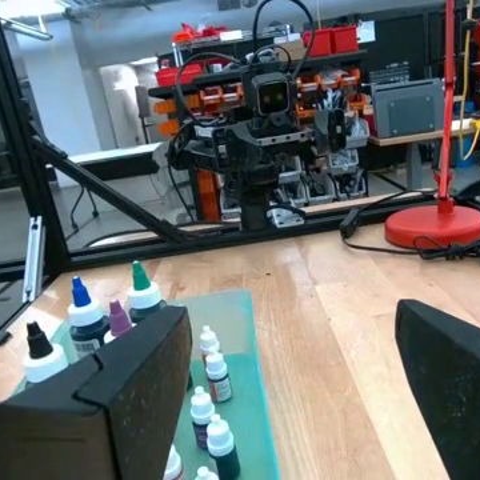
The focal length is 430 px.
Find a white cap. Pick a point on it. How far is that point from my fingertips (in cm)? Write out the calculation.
Where the fingertips would meet: at (295, 315), depth ≈ 10.9 cm
White cap: at (203, 408), depth ≈ 31.4 cm
Forward = object depth - fingertip depth = 31.4 - 10.9 = 20.5 cm
Right of the fingertips ≈ -4.8 cm
Down from the fingertips ≈ 10.3 cm
Straight-line distance = sqrt(forward^2 + right^2 + down^2) = sqrt(20.5^2 + (-4.8)^2 + 10.3^2) = 23.4 cm
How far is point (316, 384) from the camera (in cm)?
37.0
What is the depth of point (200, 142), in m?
0.828
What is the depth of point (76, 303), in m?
0.363
